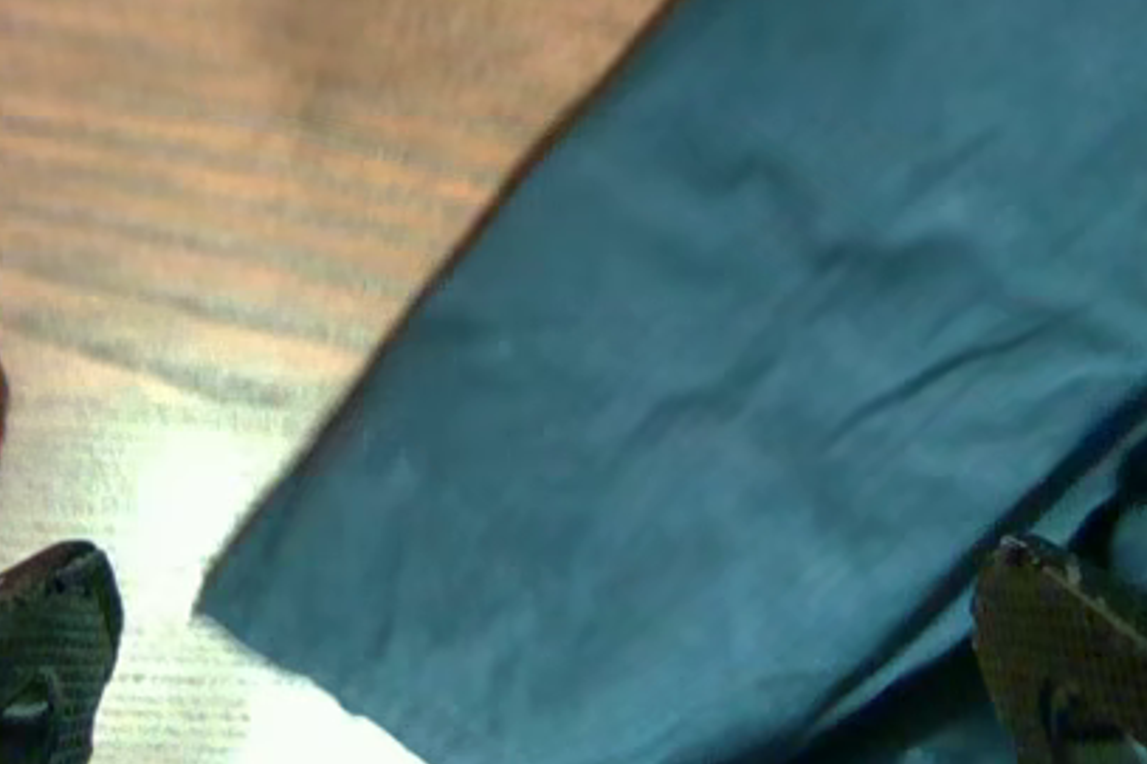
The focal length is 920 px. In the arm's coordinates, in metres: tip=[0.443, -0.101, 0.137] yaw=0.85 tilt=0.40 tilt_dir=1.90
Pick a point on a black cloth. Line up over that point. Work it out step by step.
Black cloth: at (953, 272)
Going straight down, the gripper lands at: (432, 329)
Gap right in the image ≈ 0.148 m
Gap up in the image ≈ 0.013 m
Image right, in the arm's axes = (cos(yaw), sin(yaw)) = (cos(0.85), sin(0.85)) = (0.660, 0.751)
Image up, in the arm's axes = (-sin(yaw), cos(yaw)) = (-0.751, 0.660)
Move = gap right * image right + gap up * image up = 0.148 * (0.660, 0.751) + 0.013 * (-0.751, 0.660) = (0.088, 0.120) m
Goal = tip + move = (0.443, -0.101) + (0.088, 0.120) = (0.531, 0.019) m
Length of the move = sqrt(0.088^2 + 0.120^2) = 0.149 m
Lined up to begin with (within 0.02 m)? 0.149 >= 0.02, so no
